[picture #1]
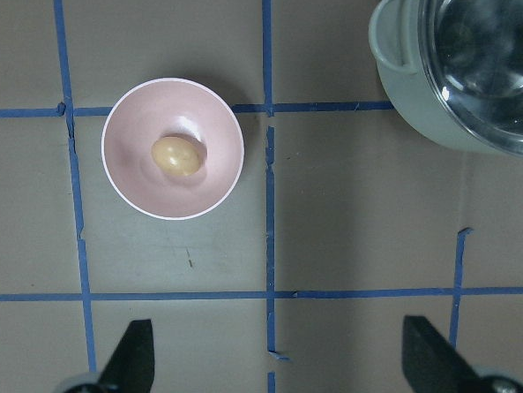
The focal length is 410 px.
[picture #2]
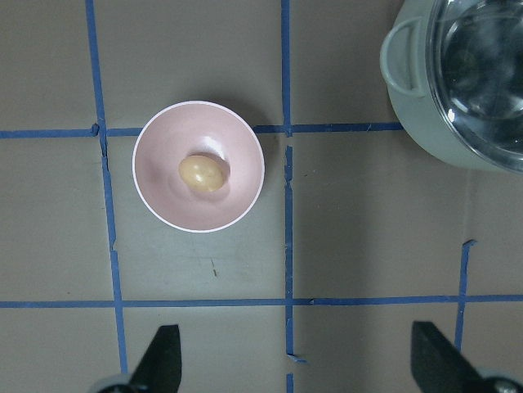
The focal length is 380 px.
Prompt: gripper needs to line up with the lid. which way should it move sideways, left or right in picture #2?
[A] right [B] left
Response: [A]

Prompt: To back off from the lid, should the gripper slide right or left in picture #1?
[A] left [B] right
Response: [A]

